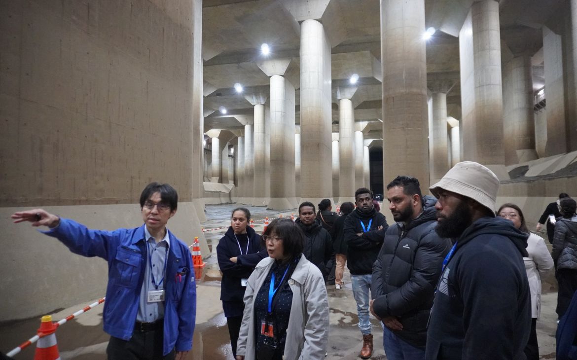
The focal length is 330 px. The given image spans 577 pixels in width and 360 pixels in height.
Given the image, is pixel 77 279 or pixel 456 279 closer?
pixel 456 279

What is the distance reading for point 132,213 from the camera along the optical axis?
6.22 meters

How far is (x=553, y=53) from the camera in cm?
1875

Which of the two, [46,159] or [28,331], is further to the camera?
[46,159]

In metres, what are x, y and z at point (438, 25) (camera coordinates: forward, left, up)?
(21.80, -9.89, 10.15)

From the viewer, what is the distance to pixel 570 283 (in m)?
4.05

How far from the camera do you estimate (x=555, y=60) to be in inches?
730

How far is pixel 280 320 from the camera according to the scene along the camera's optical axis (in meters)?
2.32

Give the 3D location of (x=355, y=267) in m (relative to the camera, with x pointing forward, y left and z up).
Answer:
(4.11, -0.83, -1.09)

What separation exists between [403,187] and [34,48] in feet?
17.4

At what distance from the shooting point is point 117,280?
7.19 ft

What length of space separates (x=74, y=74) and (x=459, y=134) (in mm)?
44800

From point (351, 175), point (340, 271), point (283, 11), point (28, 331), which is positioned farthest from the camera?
point (351, 175)

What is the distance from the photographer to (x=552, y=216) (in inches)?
224

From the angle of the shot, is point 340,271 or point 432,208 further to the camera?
point 340,271

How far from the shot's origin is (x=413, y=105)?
1363 centimetres

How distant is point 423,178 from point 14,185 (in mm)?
13113

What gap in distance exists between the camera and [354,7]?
20438 millimetres

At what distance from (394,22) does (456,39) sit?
511 inches

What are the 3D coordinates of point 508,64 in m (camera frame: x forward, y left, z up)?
(24.25, -16.09, 8.47)

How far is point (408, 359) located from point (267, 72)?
1071 inches

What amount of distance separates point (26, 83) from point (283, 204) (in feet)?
74.6

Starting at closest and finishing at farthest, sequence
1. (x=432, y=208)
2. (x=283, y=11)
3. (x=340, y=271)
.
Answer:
(x=432, y=208) < (x=340, y=271) < (x=283, y=11)
